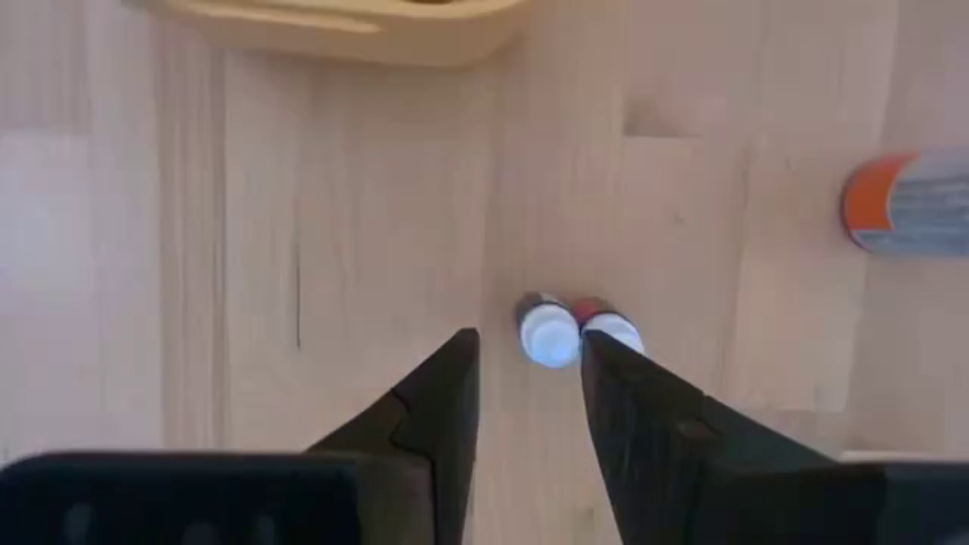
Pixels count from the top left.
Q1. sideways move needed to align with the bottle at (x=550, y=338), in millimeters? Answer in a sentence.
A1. The sideways correction needed to align the end effector with the bottle at (x=550, y=338) is 8 millimetres right.

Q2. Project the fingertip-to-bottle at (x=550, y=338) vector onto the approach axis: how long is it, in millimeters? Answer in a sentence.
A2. Ignoring sideways offset, the bottle at (x=550, y=338) is ahead of the fingertips along the gripper's axis by 36 millimetres.

